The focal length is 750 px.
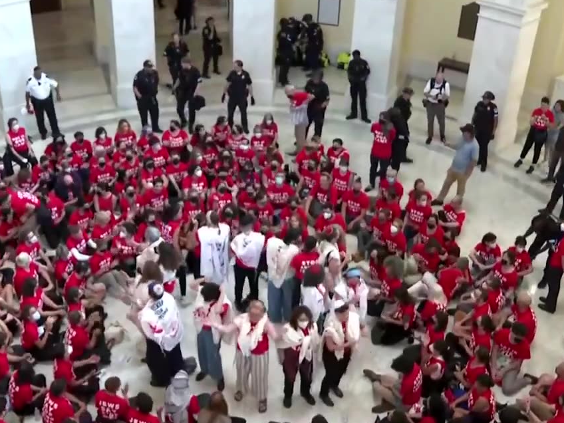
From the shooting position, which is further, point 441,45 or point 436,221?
point 441,45

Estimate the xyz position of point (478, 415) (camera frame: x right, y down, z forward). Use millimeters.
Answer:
(1940, 2018, 7583)

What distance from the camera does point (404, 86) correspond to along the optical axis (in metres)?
17.1

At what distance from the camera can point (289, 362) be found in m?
8.26

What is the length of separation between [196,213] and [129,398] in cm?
272

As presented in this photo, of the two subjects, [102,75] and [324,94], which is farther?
[102,75]

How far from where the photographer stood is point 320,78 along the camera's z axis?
45.4ft

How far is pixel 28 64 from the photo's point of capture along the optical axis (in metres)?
14.3

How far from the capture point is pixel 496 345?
904 centimetres

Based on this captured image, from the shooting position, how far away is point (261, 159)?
1201cm

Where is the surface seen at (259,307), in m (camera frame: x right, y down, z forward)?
(-0.24, 1.00, 7.81)

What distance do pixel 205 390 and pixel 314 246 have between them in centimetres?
221

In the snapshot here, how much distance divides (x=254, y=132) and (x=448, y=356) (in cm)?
561

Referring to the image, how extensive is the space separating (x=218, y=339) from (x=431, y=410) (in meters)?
2.44

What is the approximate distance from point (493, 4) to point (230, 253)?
6.67 meters

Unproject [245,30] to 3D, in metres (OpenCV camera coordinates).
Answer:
(-0.77, -3.73, 15.61)

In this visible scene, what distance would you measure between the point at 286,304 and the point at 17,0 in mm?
8159

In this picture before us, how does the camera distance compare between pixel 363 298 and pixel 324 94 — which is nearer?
pixel 363 298

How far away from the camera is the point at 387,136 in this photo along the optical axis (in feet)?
41.3

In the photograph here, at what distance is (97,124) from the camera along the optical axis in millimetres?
15497

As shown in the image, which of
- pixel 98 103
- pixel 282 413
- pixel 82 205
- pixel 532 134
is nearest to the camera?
pixel 282 413

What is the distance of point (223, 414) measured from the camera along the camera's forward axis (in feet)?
24.0

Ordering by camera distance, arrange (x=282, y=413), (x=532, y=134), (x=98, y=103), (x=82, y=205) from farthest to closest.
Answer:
1. (x=98, y=103)
2. (x=532, y=134)
3. (x=82, y=205)
4. (x=282, y=413)
